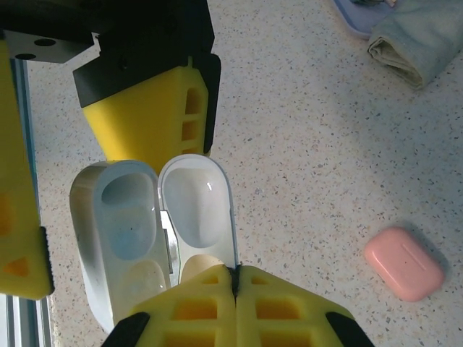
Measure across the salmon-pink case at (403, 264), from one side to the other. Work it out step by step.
Real span ~ 4.4 cm
Opposite edges: (384, 281), (424, 247)
Span in the image = sqrt((424 - 384)**2 + (281 - 247)**2) = 52 px
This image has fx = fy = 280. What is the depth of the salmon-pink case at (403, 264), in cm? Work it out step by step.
Distance from the camera = focal length * real span / span in the image = 280 * 4.4 / 52 = 23.7 cm
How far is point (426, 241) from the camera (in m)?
0.256
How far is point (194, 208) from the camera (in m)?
0.088
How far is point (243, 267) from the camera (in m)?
0.087
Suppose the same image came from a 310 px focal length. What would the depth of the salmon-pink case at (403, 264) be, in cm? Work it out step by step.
Distance from the camera = focal length * real span / span in the image = 310 * 4.4 / 52 = 26.2 cm
